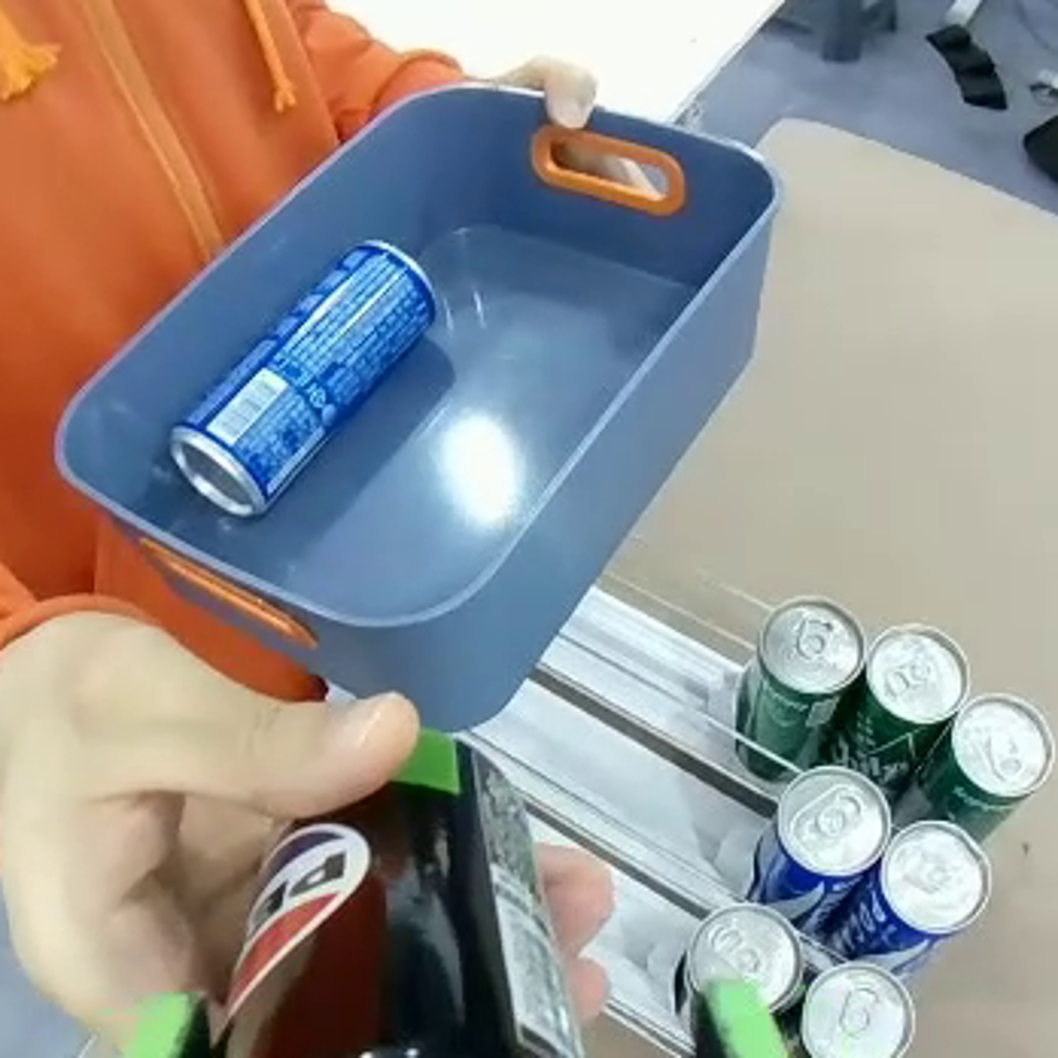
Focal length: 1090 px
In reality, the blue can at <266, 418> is 1.9 inches wide.
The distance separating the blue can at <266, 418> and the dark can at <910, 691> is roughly 12.5 inches.
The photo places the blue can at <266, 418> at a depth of 17.2 inches.
